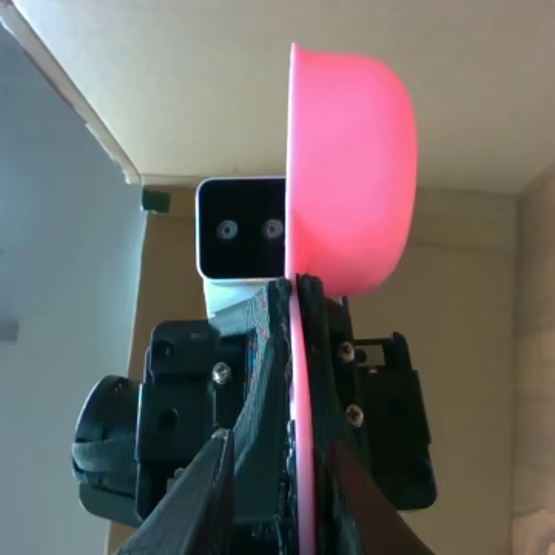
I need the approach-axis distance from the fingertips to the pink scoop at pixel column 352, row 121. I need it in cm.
5.8 centimetres from the fingertips.
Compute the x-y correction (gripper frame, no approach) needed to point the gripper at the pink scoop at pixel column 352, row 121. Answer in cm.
The gripper should go 1.9 centimetres to the right and 5.5 centimetres up.
